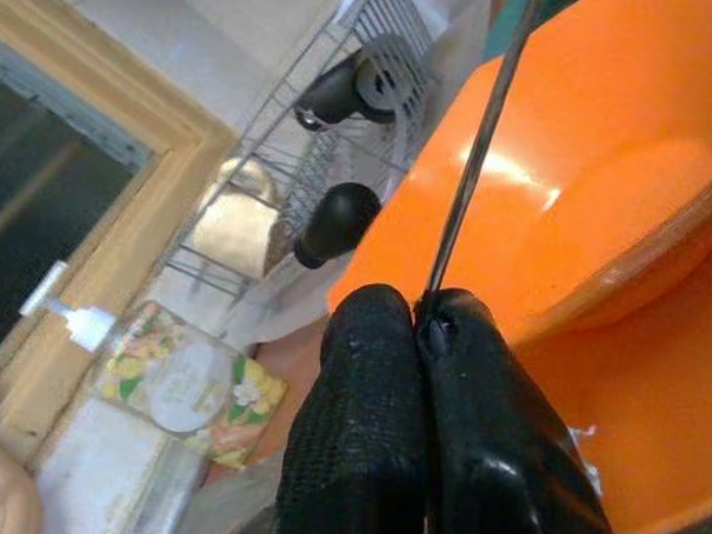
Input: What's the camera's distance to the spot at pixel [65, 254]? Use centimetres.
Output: roughly 58.0 centimetres
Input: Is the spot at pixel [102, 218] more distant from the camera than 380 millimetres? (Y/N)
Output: Y
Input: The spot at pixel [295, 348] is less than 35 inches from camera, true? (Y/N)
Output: Y
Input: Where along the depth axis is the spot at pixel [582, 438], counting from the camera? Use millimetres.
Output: roughly 156 millimetres
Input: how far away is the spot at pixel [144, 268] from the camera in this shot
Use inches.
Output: roughly 21.5 inches
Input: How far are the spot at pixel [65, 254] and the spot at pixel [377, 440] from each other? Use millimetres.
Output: roughly 603 millimetres
